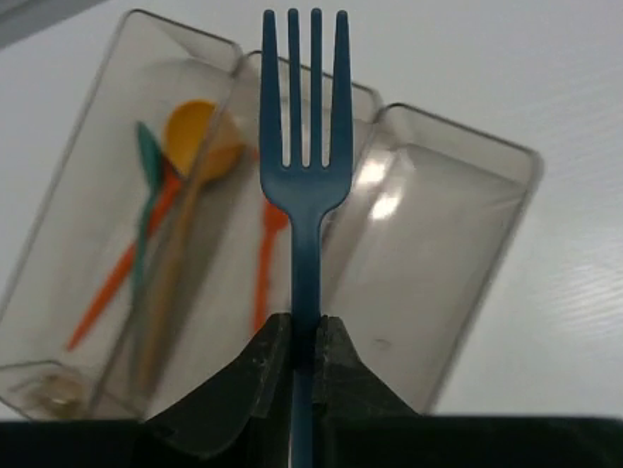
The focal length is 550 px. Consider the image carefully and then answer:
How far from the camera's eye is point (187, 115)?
1.019ft

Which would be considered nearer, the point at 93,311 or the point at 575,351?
the point at 575,351

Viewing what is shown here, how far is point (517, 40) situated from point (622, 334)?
0.539ft

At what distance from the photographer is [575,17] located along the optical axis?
11.58 inches

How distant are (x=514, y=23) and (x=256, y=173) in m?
0.17

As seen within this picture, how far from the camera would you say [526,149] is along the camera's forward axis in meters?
0.29

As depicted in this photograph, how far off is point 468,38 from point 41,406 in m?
0.31

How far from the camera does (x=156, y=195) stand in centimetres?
34.5

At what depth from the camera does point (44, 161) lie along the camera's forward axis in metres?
0.39

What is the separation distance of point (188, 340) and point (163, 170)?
10.4 cm

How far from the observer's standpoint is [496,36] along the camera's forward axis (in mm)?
306

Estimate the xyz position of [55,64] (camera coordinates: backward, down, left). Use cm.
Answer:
(-39.5, -11.8, 17.8)

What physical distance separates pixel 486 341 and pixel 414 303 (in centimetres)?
4.3

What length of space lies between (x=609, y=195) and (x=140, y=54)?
0.28 metres

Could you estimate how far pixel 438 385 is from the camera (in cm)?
29.0

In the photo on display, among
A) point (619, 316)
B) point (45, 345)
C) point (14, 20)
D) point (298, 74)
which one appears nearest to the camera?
point (298, 74)

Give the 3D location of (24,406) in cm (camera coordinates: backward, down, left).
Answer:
(-29.9, 9.5, 15.7)

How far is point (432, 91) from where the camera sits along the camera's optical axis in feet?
1.02

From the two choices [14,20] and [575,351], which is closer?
[575,351]

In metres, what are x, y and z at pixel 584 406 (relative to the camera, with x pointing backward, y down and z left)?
(-0.267, 0.086, -0.137)

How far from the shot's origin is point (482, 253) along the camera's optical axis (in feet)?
0.96

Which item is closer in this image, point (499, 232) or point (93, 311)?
point (499, 232)

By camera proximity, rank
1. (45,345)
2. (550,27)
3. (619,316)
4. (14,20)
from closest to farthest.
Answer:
1. (619,316)
2. (550,27)
3. (45,345)
4. (14,20)
